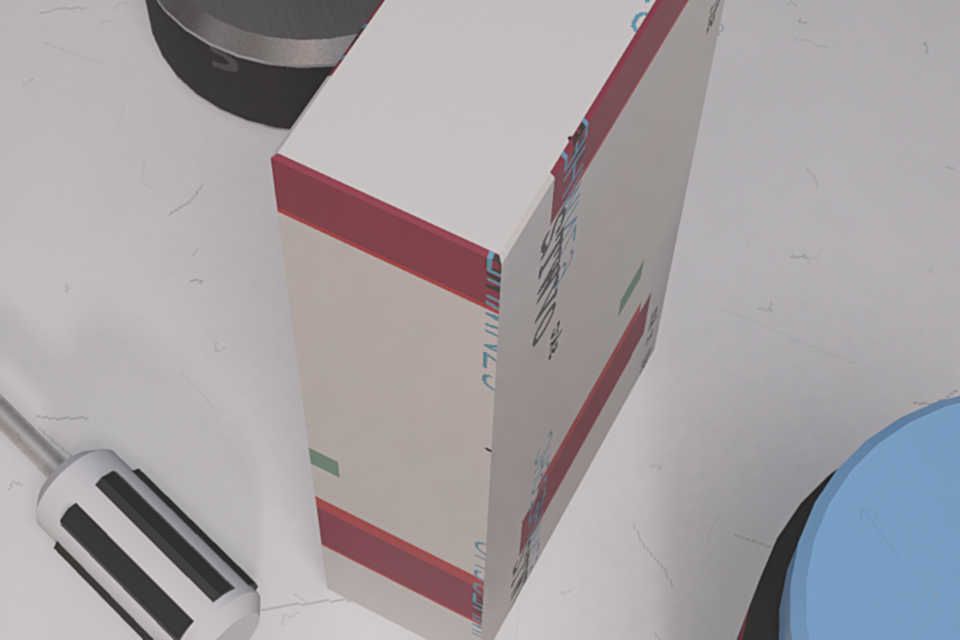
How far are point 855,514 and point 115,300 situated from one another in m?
0.213

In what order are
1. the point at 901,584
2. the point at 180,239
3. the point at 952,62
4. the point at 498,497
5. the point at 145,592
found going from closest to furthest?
the point at 901,584
the point at 498,497
the point at 145,592
the point at 180,239
the point at 952,62

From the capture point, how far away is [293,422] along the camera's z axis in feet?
1.428

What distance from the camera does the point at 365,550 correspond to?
38.4 cm

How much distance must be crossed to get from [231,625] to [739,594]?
109 millimetres

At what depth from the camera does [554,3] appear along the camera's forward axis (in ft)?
0.942

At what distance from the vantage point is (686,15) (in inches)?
12.22

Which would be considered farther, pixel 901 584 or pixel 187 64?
pixel 187 64

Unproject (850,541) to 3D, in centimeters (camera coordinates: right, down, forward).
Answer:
(5.5, 3.3, 29.1)

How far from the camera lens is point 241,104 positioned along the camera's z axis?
1.523 ft

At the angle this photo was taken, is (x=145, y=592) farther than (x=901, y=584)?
Yes

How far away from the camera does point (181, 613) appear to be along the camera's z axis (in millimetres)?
389

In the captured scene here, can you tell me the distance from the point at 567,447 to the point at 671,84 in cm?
9.3

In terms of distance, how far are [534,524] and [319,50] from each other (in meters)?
0.125

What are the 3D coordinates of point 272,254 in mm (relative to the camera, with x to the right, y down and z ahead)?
(-49, -15, 457)

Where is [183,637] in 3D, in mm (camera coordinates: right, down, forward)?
(-59, 63, 389)

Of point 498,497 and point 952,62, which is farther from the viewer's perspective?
point 952,62

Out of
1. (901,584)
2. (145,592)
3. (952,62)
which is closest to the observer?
(901,584)

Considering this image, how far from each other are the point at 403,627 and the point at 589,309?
0.101 metres

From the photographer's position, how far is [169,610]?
0.389 metres

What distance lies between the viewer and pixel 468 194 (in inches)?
10.64

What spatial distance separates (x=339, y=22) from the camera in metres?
0.447

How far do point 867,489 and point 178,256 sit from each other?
0.689 feet
